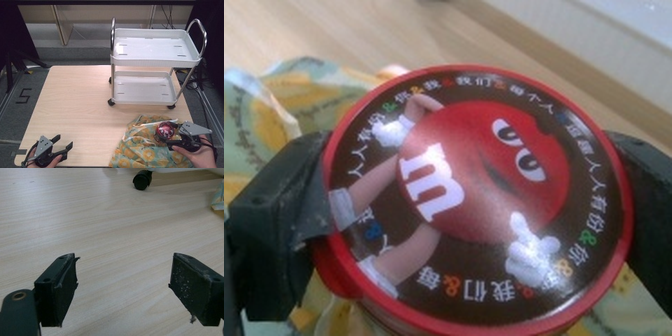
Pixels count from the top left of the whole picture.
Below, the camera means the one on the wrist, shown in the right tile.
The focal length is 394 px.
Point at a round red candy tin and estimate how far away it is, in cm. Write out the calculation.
Location: (472, 203)
Endpoints: (331, 204), (631, 204)
Size in pixels = 631 − 331 = 300 px
Real size ≈ 6.1 cm
Distance from the camera = focal length × real size / size in pixels = 394 × 6.1 / 300 = 8.0 cm
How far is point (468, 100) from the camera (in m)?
0.094
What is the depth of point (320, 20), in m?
0.324
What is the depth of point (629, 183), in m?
0.084
